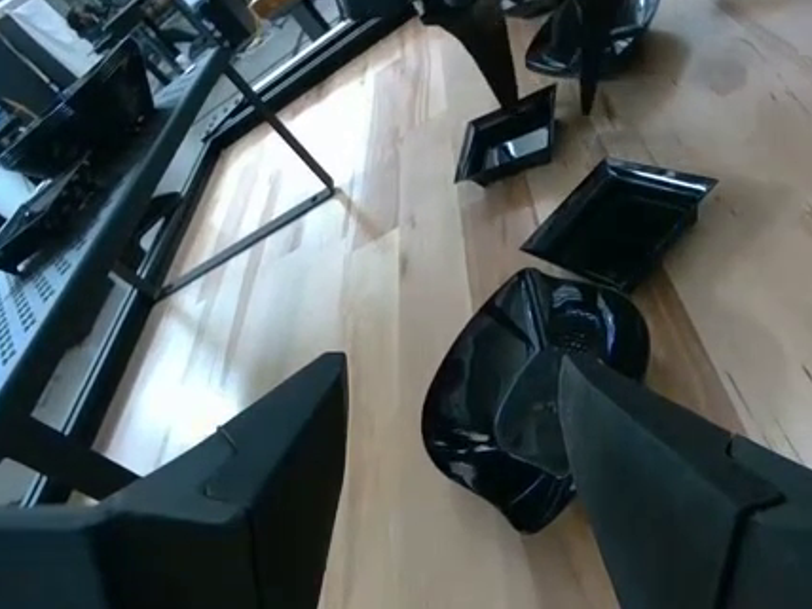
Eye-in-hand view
<question>How wide is the square plate at (511, 133) where the fingers would close on it?</question>
<answer>Approximately 6.0cm.</answer>
<question>What's the depth to the glossy black mini plate at (608, 234)?</question>
<answer>Approximately 27.4cm.</answer>
<question>What is the depth value of the square plate at (511, 133)?</question>
<answer>Approximately 37.3cm.</answer>
